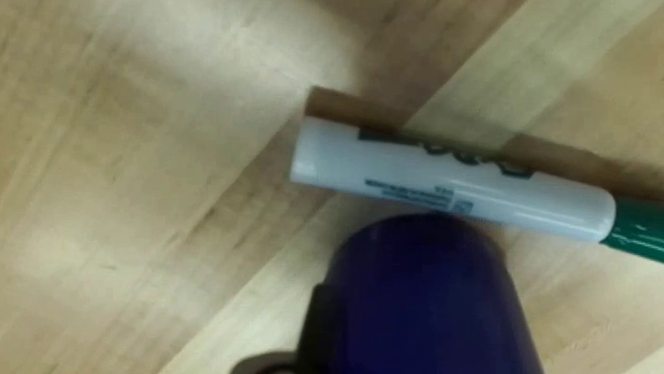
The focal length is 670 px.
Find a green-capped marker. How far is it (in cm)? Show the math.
Pixel: (654, 232)
Edges: (644, 257), (661, 203)
Apparent size = √((661 − 644)² + (257 − 203)²) = 57 px
True size ≈ 1.7 cm
Distance from the camera = focal length × true size ÷ apparent size = 670 × 1.7 ÷ 57 = 20.0 cm
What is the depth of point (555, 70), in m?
0.183
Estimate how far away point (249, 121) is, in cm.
19.2
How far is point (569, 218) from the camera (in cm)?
19.4
